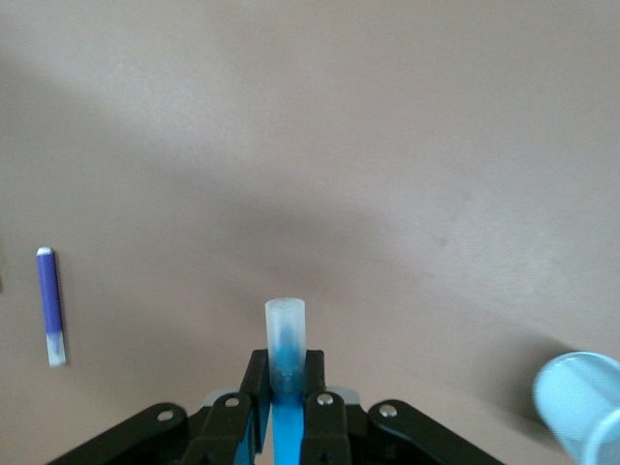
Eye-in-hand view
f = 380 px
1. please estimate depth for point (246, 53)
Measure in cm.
The depth is 38.1 cm.
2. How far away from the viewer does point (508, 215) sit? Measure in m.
0.341 m.
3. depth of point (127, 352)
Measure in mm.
The depth is 415 mm.
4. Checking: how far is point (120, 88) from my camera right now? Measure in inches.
16.0 in.
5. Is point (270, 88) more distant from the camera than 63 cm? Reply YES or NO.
NO
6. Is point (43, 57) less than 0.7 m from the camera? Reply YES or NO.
YES
